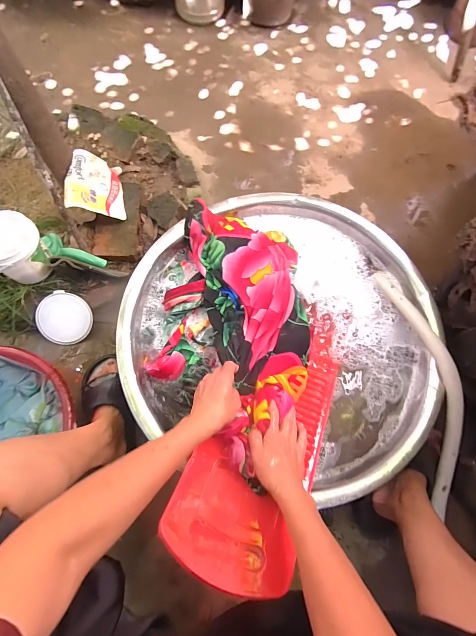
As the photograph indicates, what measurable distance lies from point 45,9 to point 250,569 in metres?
1.824

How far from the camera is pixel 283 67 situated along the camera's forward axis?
1112mm

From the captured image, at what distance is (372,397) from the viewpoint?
24.86 inches

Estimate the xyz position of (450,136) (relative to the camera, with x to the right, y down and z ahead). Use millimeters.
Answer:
(703, -600, 1039)

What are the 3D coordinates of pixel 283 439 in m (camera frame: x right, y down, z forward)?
(0.073, 0.194, 0.501)

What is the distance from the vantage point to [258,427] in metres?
0.509

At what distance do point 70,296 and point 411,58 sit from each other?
4.607 ft

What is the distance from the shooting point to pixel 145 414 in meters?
0.571

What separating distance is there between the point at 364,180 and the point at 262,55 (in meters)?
0.613

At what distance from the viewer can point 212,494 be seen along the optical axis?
1.610 feet

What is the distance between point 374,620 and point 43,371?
65.3 centimetres

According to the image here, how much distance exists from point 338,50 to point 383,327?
3.592ft

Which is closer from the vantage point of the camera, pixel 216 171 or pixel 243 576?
pixel 243 576

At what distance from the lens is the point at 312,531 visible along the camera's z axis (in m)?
0.375

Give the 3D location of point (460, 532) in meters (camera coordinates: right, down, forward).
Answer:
(0.488, 0.469, 0.688)

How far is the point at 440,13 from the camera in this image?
115.4 centimetres

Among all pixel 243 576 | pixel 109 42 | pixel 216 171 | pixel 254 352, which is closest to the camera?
pixel 243 576

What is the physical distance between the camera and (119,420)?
0.664 meters

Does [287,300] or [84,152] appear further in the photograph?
[84,152]

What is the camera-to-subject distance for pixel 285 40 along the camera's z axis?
1150mm

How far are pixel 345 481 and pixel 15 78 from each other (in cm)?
98.5

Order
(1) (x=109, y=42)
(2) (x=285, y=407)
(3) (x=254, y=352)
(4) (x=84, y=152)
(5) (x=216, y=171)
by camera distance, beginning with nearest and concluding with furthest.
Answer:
(2) (x=285, y=407), (3) (x=254, y=352), (4) (x=84, y=152), (5) (x=216, y=171), (1) (x=109, y=42)

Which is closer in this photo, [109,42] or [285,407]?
[285,407]
